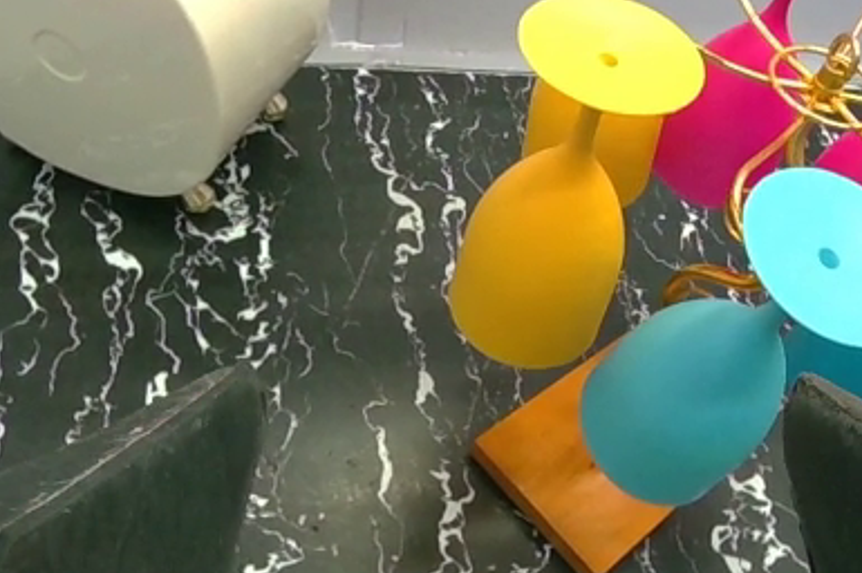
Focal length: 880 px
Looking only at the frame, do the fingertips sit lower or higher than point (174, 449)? higher
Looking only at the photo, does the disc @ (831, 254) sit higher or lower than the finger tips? higher
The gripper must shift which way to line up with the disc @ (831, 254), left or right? right
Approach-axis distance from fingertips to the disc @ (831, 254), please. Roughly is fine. 0.13 m
